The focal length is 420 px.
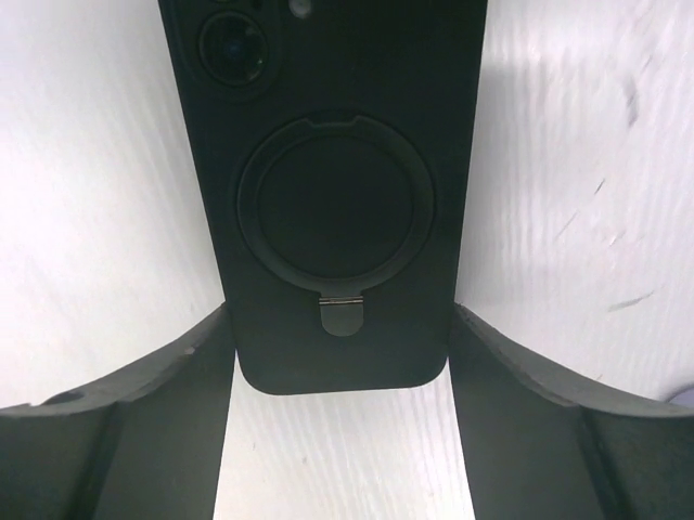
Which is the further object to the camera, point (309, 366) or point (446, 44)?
point (309, 366)

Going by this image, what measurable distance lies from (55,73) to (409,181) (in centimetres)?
11.2

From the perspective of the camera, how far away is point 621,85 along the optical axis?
0.367ft

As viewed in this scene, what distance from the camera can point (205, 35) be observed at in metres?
0.095

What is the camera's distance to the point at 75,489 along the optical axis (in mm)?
61

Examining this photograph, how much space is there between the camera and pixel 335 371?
150 mm

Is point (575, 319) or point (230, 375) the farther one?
point (575, 319)

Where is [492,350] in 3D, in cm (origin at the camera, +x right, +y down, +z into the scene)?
(3.5, 2.1, 10.2)

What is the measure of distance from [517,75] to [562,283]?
0.071 m

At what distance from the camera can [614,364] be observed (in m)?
0.161

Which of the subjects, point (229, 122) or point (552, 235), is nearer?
point (229, 122)

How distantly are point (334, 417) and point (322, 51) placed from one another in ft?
0.503

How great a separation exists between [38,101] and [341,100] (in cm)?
10.1

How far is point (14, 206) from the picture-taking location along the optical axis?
0.154 metres

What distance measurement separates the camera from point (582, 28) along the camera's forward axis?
106 mm

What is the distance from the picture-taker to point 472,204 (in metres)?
0.134

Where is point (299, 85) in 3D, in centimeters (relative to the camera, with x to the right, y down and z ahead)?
(-1.2, -4.4, 10.2)

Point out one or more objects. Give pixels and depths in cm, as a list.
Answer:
- black phone case (337, 207): 11.8 cm
